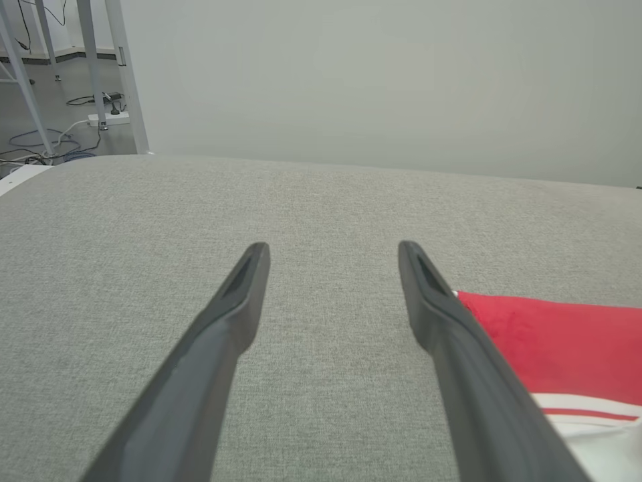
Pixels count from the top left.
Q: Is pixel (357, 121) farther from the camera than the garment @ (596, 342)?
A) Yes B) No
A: A) Yes
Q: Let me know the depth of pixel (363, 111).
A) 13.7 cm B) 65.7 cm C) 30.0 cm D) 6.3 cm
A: B) 65.7 cm
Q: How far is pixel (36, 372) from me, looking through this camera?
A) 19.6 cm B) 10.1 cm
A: A) 19.6 cm
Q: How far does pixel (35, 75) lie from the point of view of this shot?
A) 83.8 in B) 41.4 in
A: A) 83.8 in
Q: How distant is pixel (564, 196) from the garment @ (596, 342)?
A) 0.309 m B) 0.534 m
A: A) 0.309 m
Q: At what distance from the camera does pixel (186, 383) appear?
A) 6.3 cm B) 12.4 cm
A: A) 6.3 cm
